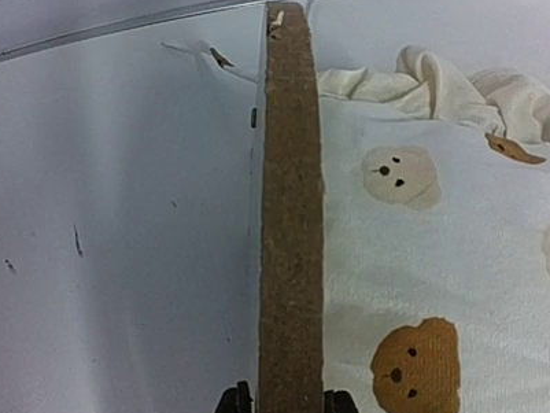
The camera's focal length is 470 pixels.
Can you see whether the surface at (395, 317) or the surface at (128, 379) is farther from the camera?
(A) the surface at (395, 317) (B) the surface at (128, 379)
B
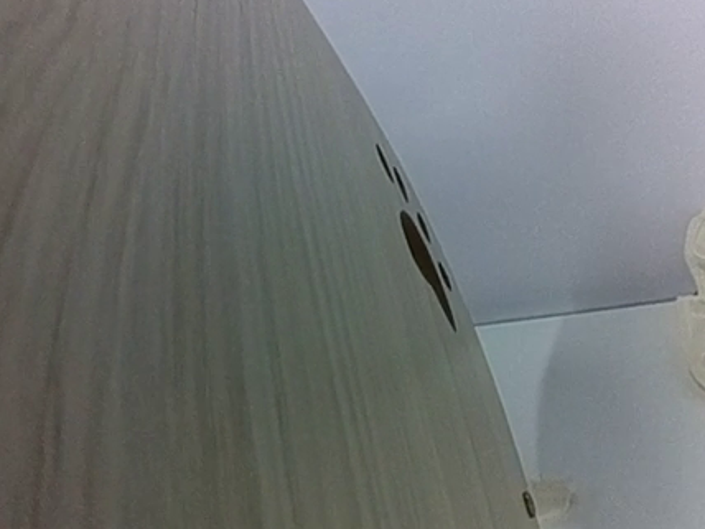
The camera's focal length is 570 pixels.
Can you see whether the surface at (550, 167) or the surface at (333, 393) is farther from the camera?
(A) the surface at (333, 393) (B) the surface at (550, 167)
B
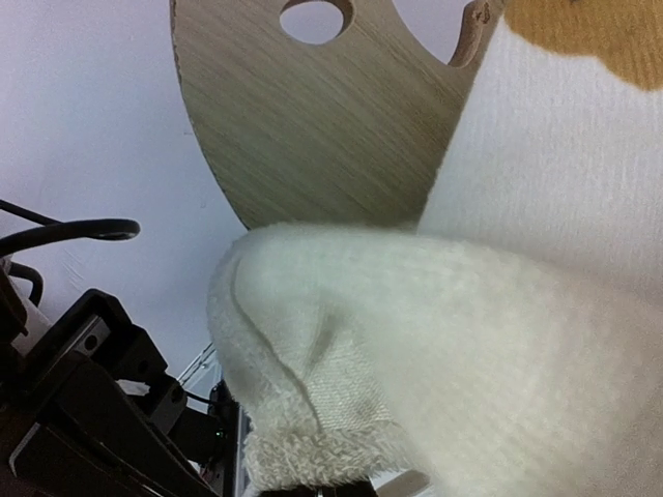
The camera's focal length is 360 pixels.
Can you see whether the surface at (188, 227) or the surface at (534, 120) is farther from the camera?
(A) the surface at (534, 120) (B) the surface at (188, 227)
B
